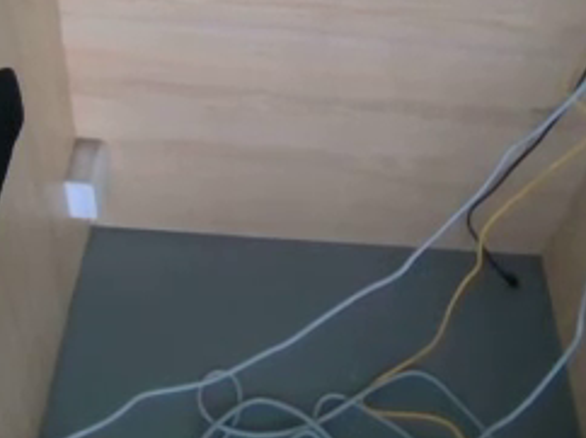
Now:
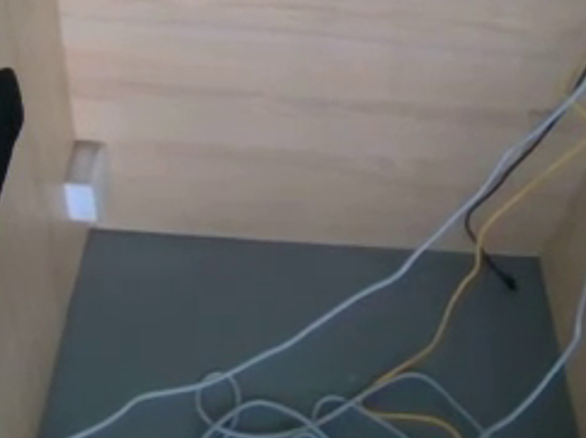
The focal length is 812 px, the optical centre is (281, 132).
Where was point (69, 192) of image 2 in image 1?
[69, 190]
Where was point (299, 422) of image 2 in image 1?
[300, 420]
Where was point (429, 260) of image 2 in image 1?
[431, 258]
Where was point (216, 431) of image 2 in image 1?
[217, 430]
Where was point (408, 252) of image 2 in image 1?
[410, 250]
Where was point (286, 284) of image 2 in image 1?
[288, 282]
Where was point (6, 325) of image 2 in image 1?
[7, 323]
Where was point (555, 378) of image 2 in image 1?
[557, 376]
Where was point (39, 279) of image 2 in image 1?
[41, 277]
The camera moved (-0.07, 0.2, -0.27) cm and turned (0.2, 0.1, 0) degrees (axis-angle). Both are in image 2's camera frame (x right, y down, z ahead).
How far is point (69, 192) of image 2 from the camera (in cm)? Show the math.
Match in image 1: (69, 190)
Lens distortion: small
With the camera's turn undone = (69, 190) rotated by (-0.2, -0.1, 0) degrees = (67, 193)
Shift in x = 67 - 69 = -2 px, too small to triangulate
Estimated depth ~ 111.4 cm
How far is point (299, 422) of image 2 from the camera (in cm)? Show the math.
Match in image 1: (300, 420)
Lens distortion: small
With the camera's turn undone = (300, 420) rotated by (-0.2, -0.1, 0) degrees = (299, 423)
Shift in y = 423 - 422 = 1 px, too small to triangulate
Estimated depth ~ 116.2 cm
